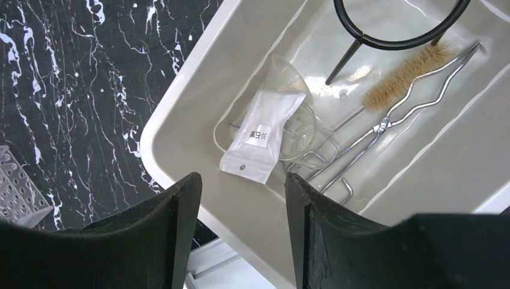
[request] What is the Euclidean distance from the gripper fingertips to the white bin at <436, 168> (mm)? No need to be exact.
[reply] 175
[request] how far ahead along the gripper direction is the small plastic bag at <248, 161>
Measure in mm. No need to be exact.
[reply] 60
